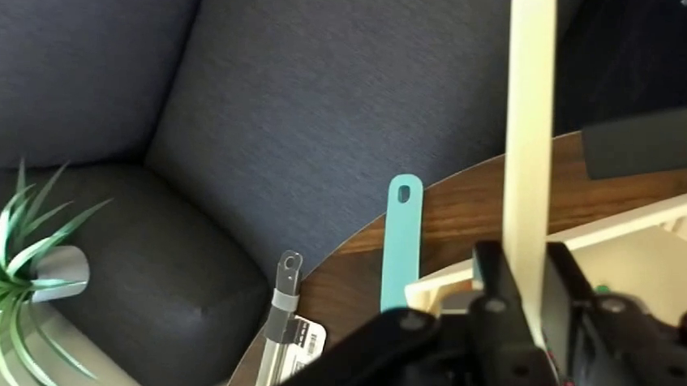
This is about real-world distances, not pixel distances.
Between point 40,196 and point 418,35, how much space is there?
760mm

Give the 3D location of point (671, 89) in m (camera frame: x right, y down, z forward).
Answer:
(0.661, -0.210, 1.138)

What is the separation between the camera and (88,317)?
1.249 m

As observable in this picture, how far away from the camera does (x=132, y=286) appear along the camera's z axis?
1.188 m

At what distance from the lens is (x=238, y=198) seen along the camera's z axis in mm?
1280

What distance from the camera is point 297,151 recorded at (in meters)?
1.177

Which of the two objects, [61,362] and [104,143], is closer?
[61,362]

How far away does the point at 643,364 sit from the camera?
3.69 inches

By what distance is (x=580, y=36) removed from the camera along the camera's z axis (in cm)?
123.0

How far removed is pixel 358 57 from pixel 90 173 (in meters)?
0.647

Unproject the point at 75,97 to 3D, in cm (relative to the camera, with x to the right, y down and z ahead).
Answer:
(-52.6, -18.9, 126.6)

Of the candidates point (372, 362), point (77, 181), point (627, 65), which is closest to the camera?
point (372, 362)

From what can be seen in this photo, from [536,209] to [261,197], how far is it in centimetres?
111.2

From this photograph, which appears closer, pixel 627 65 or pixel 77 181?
pixel 627 65

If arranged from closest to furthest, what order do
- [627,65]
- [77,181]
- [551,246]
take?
1. [551,246]
2. [627,65]
3. [77,181]

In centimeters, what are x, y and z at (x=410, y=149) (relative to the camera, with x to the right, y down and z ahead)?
(12.0, -7.7, 105.2)

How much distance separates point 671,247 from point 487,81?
2.575 ft

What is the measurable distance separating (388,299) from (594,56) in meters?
1.089

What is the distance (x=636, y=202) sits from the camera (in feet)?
0.895

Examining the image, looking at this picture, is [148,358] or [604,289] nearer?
[604,289]

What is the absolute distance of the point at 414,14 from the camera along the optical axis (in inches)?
41.01

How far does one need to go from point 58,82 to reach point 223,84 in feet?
0.992

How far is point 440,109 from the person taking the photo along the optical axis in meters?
1.015
